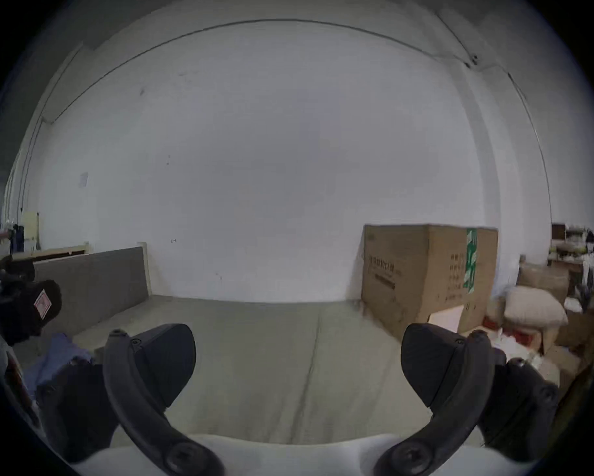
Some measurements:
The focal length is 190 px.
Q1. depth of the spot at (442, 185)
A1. I'd say 114.7 cm.

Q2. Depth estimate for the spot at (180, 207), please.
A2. It's about 106.0 cm away.

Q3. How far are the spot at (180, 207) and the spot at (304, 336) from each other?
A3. 107.0 cm or so.

